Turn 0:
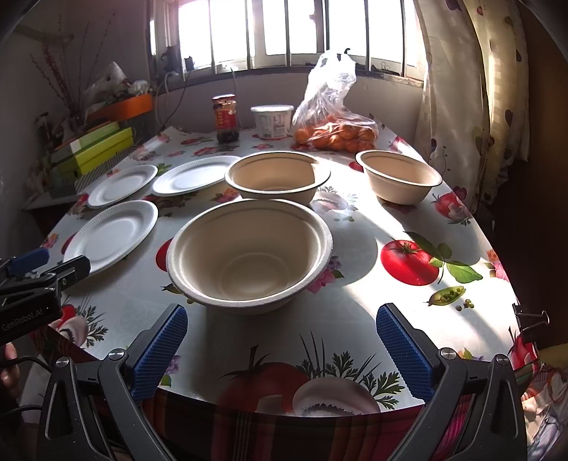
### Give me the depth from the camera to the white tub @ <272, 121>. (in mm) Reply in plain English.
The white tub @ <272, 121> sits about 552 mm away.

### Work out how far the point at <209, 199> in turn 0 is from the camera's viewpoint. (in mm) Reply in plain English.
327 mm.

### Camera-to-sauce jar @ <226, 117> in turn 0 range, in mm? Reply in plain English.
The depth is 547 mm.

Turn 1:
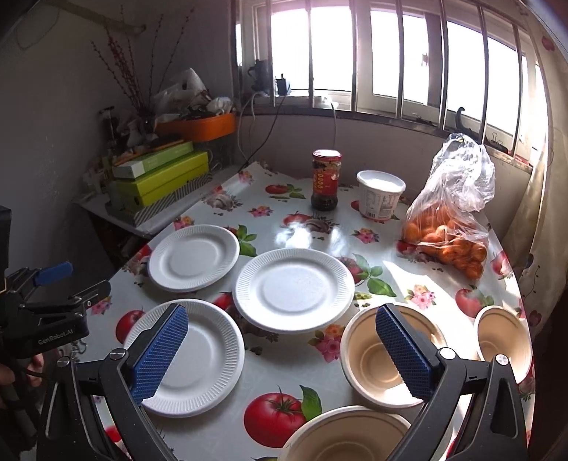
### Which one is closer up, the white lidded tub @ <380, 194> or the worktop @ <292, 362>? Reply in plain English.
The worktop sits closer.

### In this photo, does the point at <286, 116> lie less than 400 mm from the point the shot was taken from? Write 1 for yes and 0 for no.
0

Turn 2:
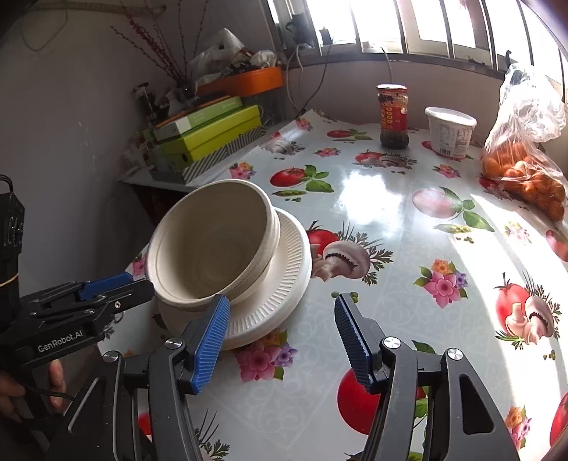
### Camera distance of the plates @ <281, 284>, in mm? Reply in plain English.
200 mm, roughly.

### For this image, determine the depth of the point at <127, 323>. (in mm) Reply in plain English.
The point at <127, 323> sits about 220 mm away.

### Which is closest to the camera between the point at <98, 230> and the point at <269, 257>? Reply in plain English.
The point at <269, 257>.

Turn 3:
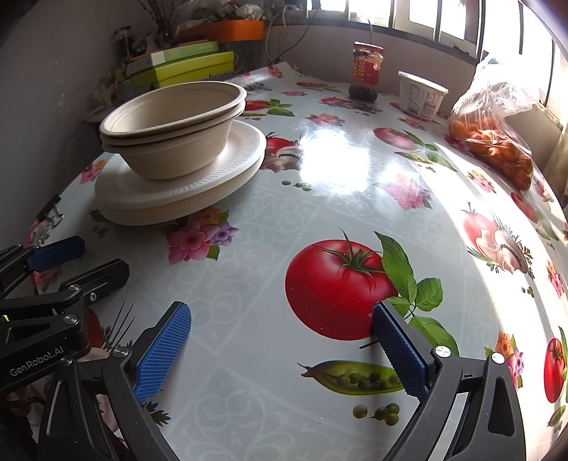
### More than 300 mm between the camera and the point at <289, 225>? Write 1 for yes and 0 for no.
0

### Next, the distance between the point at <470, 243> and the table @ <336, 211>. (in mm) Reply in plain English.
Straight line: 128 mm.

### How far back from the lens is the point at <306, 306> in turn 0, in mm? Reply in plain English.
The point at <306, 306> in turn 0 sits about 177 mm away.

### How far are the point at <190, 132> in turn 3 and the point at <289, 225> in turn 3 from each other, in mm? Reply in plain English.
94 mm or so.

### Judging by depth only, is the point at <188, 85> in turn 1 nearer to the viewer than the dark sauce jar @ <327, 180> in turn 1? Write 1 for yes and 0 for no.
0

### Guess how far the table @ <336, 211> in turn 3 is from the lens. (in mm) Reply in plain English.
That's 169 mm.

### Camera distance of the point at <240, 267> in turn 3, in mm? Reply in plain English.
I'd say 136 mm.

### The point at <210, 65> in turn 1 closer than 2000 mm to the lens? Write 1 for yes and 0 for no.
1

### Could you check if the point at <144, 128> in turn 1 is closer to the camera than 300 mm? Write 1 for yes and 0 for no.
0

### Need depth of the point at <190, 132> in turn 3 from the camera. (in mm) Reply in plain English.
129 mm.

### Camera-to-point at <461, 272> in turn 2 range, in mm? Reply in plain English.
About 179 mm from the camera.

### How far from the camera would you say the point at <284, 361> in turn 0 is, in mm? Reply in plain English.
Depth: 139 mm.

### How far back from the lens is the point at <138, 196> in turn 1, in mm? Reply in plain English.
Maybe 505 mm.

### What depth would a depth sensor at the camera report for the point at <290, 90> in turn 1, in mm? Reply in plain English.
Close to 694 mm.

